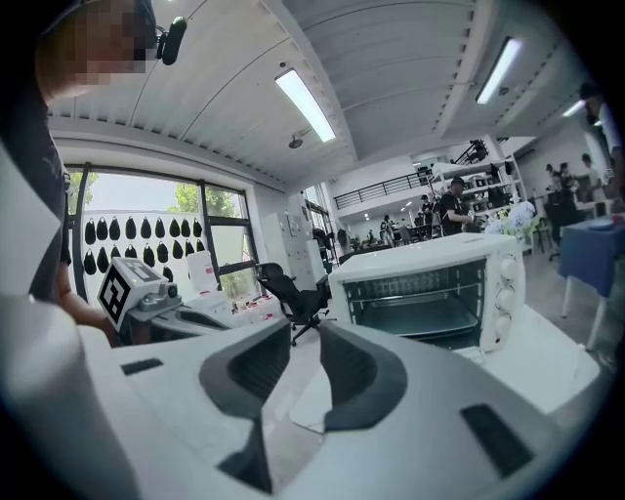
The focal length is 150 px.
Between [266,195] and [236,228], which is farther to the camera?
[266,195]

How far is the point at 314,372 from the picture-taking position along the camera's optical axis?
1114mm

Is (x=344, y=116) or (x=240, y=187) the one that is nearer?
(x=344, y=116)

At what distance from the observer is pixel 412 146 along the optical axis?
234.9 cm

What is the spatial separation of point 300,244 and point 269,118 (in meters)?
2.214

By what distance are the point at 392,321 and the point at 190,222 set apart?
248.5 centimetres

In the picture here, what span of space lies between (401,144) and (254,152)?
2.987 metres

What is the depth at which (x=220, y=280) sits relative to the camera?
2039 mm

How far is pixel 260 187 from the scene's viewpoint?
291.0cm

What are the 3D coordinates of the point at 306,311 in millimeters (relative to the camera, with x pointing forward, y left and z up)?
(1503, -2, -665)

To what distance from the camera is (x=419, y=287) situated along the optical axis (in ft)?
1.417

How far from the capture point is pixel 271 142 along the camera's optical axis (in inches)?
81.21

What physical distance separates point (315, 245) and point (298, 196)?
1.849 m

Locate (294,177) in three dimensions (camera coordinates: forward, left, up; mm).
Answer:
(3485, 290, 1800)

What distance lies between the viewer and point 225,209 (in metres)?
2.417

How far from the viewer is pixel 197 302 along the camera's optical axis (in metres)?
1.250

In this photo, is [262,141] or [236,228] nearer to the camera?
[262,141]
